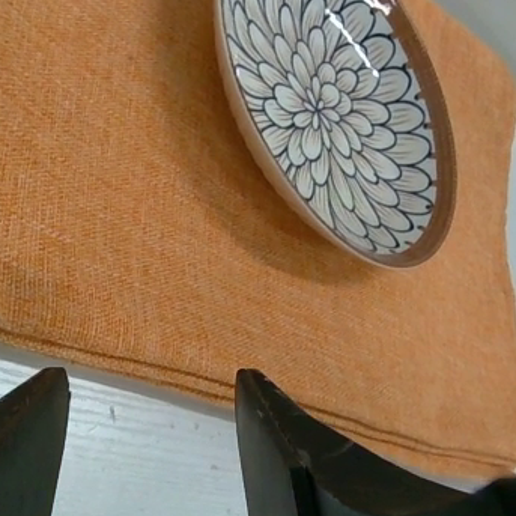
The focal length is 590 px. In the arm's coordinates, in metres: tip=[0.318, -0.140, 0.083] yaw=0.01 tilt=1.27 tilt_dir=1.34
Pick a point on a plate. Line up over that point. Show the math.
Plate: pixel (334, 92)
Going straight down, the gripper lands at: (33, 416)
Error right in the picture ≈ 0.171 m
Error up in the picture ≈ 0.207 m
Picture right, in the arm's axes = (cos(yaw), sin(yaw)) = (cos(0.01), sin(0.01)) = (1.000, 0.010)
Picture up, in the arm's axes = (-sin(yaw), cos(yaw)) = (-0.010, 1.000)
Move = error right × picture right + error up × picture up = 0.171 × (1.000, 0.010) + 0.207 × (-0.010, 1.000) = (0.169, 0.209) m
Target = tip + move = (0.318, -0.140) + (0.169, 0.209) = (0.487, 0.069) m
Distance to move = √(0.169² + 0.209²) = 0.269 m
Lined up to begin with (within 0.02 m)? 0.269 ≥ 0.02, so no
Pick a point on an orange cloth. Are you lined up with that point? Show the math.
Orange cloth: pixel (50, 188)
Going straight down, the gripper lands at: (33, 416)
Error right in the picture ≈ -0.005 m, ignoring height (the point only appears right of the landing spot because of the viewpoint)
Error up in the picture ≈ 0.082 m
Picture right, in the arm's axes = (cos(yaw), sin(yaw)) = (cos(0.01), sin(0.01)) = (1.000, 0.010)
Picture up, in the arm's axes = (-sin(yaw), cos(yaw)) = (-0.010, 1.000)
Move = error right × picture right + error up × picture up = -0.005 × (1.000, 0.010) + 0.082 × (-0.010, 1.000) = (-0.006, 0.082) m
Target = tip + move = (0.318, -0.140) + (-0.006, 0.082) = (0.312, -0.058) m
Distance to move = √((-0.006)² + 0.082²) = 0.082 m
Lined up (within 0.02 m)? 0.082 ≥ 0.02, so no
